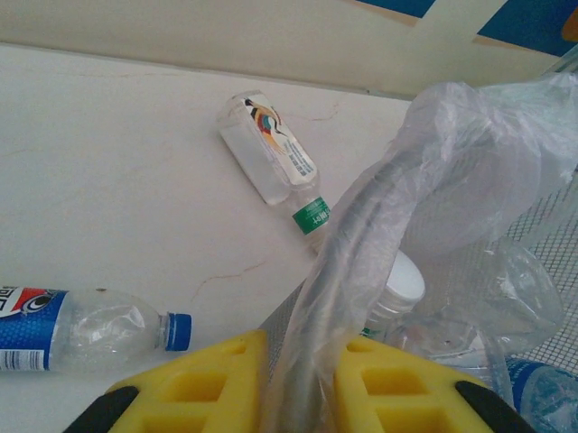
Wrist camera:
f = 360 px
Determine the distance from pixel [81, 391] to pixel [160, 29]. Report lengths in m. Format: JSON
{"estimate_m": 0.41}

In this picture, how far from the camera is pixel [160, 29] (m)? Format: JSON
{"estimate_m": 0.44}

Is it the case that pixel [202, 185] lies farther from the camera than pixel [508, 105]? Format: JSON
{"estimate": true}

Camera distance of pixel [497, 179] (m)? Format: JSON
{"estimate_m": 0.15}

